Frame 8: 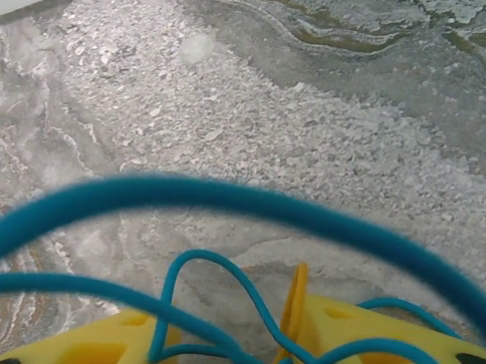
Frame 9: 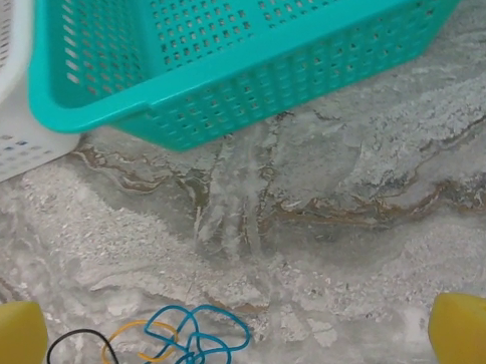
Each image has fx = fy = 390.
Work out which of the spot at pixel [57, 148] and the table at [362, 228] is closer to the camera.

table at [362, 228]

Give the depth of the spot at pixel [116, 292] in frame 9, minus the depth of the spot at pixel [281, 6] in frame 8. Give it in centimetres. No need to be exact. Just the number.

12

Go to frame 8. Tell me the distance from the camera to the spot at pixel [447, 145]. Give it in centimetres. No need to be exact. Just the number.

10

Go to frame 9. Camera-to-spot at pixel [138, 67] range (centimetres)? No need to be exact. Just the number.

30

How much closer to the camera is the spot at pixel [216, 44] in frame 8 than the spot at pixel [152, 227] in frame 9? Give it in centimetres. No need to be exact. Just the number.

14

